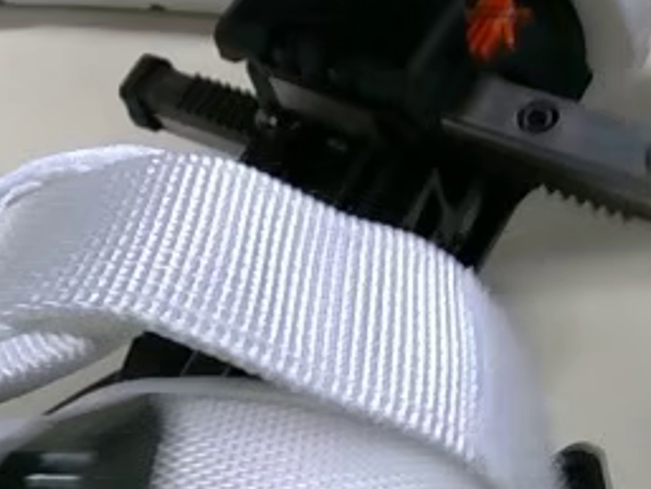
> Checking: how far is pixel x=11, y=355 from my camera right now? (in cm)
8.0
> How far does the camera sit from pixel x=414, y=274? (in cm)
9.7
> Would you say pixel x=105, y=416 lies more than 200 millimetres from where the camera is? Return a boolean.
False
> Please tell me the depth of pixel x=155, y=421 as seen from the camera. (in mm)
100
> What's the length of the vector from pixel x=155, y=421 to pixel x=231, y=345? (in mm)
25
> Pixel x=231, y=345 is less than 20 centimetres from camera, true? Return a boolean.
True
